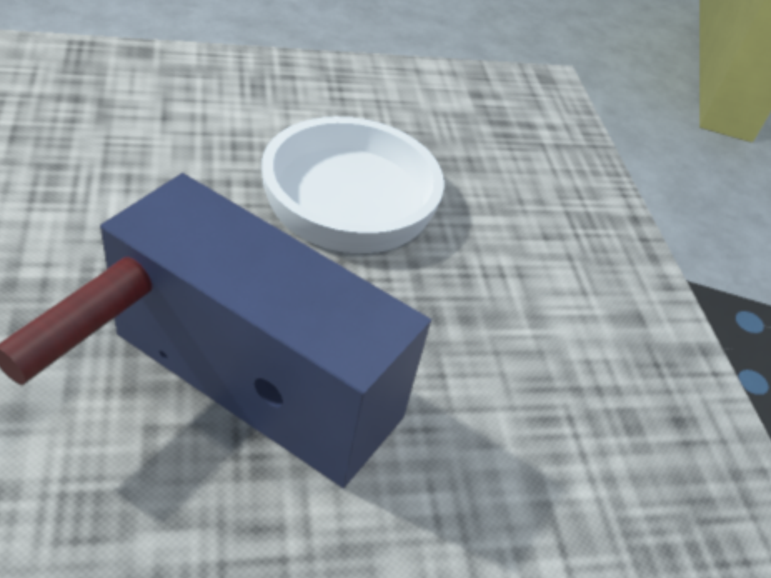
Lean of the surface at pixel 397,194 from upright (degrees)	90°
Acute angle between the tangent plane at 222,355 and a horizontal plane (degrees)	90°
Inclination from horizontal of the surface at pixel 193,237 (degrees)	0°
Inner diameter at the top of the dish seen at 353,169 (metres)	0.07 m
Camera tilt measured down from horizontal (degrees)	45°
